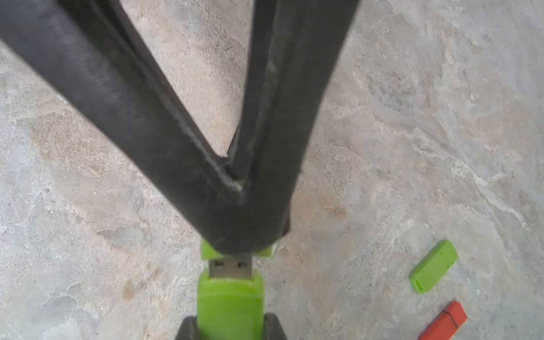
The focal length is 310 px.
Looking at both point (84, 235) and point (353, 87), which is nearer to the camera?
point (84, 235)

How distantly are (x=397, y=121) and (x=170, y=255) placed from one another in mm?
250

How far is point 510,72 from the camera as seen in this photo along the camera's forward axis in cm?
41.8

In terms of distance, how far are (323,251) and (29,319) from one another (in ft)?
0.731

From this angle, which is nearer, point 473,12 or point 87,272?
point 87,272

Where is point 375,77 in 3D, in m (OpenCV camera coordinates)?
(0.102, -0.088, 0.332)

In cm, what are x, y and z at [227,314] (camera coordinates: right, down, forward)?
(-1.2, 3.5, 8.5)

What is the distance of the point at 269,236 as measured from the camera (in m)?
0.073

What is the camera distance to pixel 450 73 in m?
0.376

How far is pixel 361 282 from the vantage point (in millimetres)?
299

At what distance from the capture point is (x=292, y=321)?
0.876ft

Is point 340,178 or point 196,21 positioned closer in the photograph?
point 196,21

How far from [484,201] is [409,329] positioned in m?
0.158

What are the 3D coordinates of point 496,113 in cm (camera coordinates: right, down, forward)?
(25.3, -6.2, 39.9)

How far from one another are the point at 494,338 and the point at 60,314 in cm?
39.8

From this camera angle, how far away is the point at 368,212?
1.019 feet

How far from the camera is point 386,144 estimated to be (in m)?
0.329

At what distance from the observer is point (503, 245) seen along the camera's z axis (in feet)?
1.245

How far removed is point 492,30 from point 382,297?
32.9 centimetres

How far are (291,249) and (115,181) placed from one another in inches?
5.93

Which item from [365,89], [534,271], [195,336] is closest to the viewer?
[195,336]

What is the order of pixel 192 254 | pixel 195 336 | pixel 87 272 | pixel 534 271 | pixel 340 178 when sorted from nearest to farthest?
pixel 195 336 < pixel 87 272 < pixel 192 254 < pixel 340 178 < pixel 534 271

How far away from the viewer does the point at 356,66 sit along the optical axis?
32.4 cm
